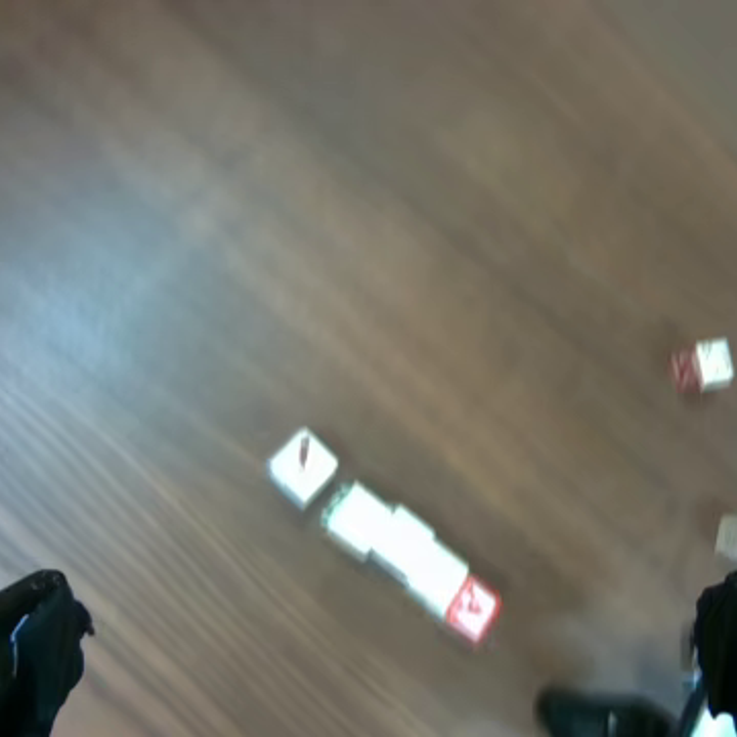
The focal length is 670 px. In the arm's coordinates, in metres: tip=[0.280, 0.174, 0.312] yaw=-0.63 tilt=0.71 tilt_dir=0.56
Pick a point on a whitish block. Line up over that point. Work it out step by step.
Whitish block: pixel (304, 463)
Spot straight below the gripper: (234, 521)
Offset right in the picture ≈ 0.035 m
Offset up in the picture ≈ 0.035 m
Picture right, in the arm's axes = (cos(yaw), sin(yaw)) = (cos(-0.63), sin(-0.63)) = (0.808, -0.589)
Picture up, in the arm's axes = (-sin(yaw), cos(yaw)) = (0.589, 0.808)
Move = offset right × picture right + offset up × picture up = 0.035 × (0.808, -0.589) + 0.035 × (0.589, 0.808) = (0.049, 0.008) m
Goal = tip + move = (0.280, 0.174) + (0.049, 0.008) = (0.329, 0.182) m
Distance to move = √(0.049² + 0.008²) = 0.050 m
Lined up already (within 0.02 m)? 0.050 ≥ 0.02, so no
